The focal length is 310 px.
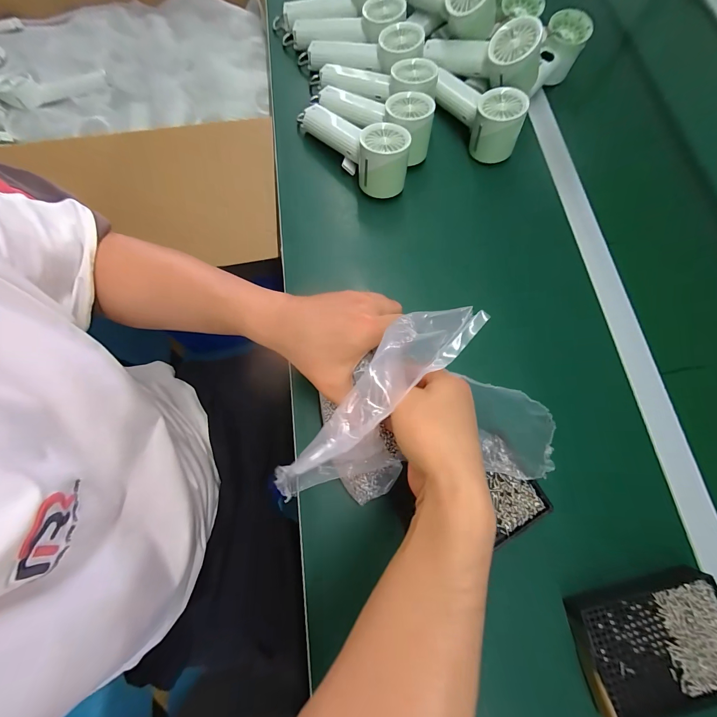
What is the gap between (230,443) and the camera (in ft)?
1.541

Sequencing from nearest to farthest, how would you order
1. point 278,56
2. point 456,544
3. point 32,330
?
point 456,544 → point 32,330 → point 278,56

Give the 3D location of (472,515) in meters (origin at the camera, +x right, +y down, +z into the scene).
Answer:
(0.068, 0.093, 0.183)

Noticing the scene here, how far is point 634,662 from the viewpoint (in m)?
0.277

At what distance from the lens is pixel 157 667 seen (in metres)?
0.357

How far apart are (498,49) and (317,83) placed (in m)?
0.257

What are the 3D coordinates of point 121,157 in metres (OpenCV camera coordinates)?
(-0.371, -0.314, 0.485)

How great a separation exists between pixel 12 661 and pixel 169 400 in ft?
1.054

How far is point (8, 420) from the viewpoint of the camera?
0.193 m

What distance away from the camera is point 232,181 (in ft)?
1.715

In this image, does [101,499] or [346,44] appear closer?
[101,499]

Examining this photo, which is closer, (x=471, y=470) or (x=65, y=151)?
(x=471, y=470)

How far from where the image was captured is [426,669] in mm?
157

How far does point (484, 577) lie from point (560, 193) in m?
0.577

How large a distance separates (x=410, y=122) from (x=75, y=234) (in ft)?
1.275

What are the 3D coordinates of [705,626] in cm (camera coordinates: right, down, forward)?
(31.6, 24.3, 28.1)

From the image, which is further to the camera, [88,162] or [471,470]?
[88,162]

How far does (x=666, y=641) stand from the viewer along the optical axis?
28.1 centimetres

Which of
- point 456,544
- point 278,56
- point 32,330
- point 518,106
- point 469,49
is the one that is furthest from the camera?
point 278,56

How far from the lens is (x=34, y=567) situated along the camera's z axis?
178 millimetres

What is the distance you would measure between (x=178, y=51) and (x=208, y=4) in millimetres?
135

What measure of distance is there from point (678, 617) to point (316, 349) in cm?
41.5

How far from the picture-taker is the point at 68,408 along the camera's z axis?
9.04 inches
